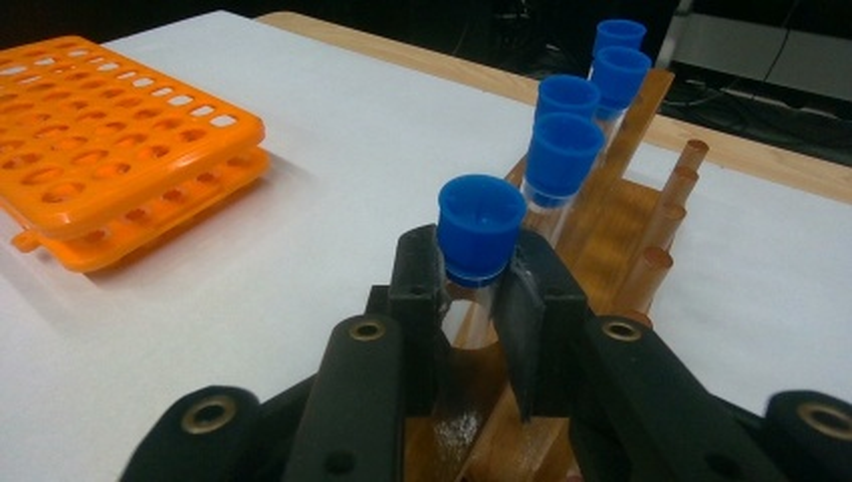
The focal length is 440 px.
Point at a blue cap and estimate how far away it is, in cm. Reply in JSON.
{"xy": [621, 65], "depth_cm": 14.0}
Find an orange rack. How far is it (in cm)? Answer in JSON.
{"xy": [129, 149], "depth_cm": 23.5}
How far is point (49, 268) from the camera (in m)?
0.237
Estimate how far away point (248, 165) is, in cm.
27.2
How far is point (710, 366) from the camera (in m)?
0.196
